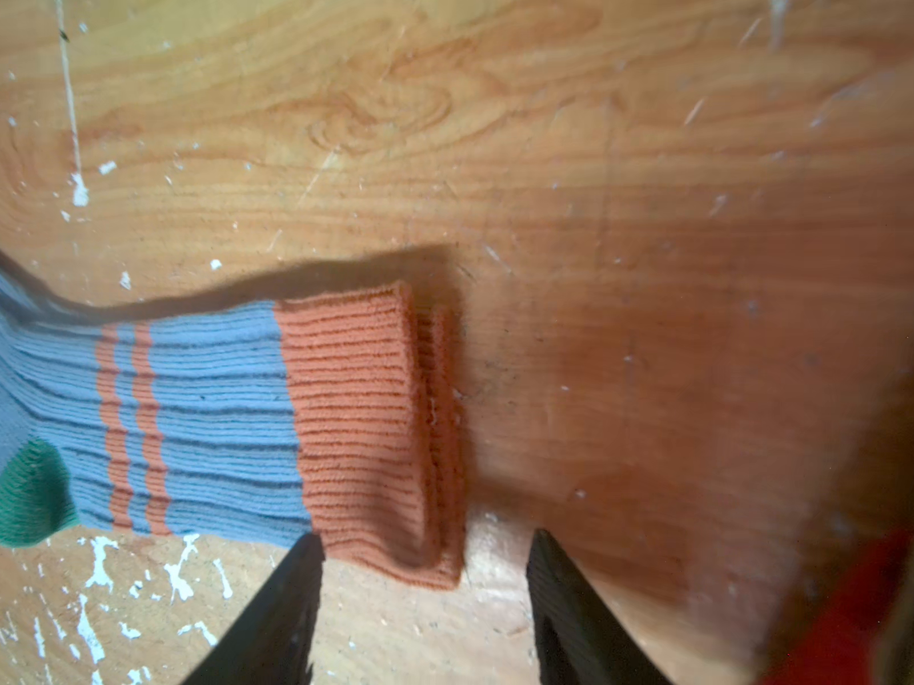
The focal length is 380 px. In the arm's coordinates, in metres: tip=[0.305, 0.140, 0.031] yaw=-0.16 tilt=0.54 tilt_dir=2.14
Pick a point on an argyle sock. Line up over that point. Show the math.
Argyle sock: at (261, 422)
Spot straight below the gripper: (446, 526)
Offset right in the image ≈ -0.063 m
Offset up in the image ≈ 0.021 m
Image right, in the arm's axes = (cos(yaw), sin(yaw)) = (cos(-0.16), sin(-0.16)) = (0.987, -0.159)
Image up, in the arm's axes = (-sin(yaw), cos(yaw)) = (0.159, 0.987)
Move = offset right × image right + offset up × image up = -0.063 × (0.987, -0.159) + 0.021 × (0.159, 0.987) = (-0.059, 0.031) m
New position = tip + move = (0.305, 0.140) + (-0.059, 0.031) = (0.246, 0.171) m
Length of the move = √((-0.059)² + 0.031²) = 0.067 m
Lined up to begin with (within 0.02 m)? 0.067 ≥ 0.02, so no
